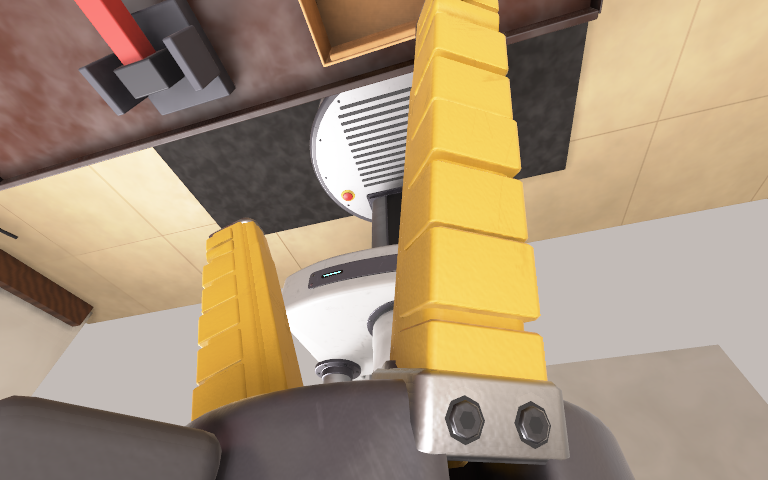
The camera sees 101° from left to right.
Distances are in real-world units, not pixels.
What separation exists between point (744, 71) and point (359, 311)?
5.104ft

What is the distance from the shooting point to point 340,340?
54.4 centimetres

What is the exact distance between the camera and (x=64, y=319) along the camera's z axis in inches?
72.17

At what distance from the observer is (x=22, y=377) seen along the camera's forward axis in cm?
163.7

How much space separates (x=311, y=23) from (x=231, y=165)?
3.658 feet

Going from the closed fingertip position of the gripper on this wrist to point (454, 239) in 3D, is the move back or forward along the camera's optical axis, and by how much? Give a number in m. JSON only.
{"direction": "back", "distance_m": 0.094}

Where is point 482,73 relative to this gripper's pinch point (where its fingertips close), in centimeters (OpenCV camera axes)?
(2.0, -1.4, -7.6)

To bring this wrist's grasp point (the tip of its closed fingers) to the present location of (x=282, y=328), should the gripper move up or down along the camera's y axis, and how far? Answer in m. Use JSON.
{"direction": "down", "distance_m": 0.048}

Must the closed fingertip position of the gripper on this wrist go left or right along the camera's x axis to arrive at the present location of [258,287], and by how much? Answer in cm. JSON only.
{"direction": "left", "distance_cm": 4.4}

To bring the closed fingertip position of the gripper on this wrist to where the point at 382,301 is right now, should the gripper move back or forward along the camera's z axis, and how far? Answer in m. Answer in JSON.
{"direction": "forward", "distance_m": 0.326}

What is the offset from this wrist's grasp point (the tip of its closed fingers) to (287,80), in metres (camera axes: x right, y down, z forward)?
(-0.123, -0.184, 0.264)

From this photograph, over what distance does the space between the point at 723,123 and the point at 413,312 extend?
5.879ft

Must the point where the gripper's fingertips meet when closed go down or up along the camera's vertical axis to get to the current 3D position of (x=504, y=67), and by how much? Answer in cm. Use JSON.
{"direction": "up", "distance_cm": 1.7}

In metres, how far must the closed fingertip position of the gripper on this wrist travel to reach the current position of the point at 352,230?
1.430

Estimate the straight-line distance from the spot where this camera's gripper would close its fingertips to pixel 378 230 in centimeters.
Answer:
81.7

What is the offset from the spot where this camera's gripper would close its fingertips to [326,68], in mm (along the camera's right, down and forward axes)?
(-72, -195, 255)

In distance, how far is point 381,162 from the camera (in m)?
1.000

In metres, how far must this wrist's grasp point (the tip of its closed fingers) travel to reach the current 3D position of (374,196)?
0.948

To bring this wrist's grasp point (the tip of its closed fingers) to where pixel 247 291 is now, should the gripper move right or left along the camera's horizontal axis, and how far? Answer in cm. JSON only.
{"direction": "left", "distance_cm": 4.7}

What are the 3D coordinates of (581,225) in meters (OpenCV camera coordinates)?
(0.973, -0.071, 1.563)
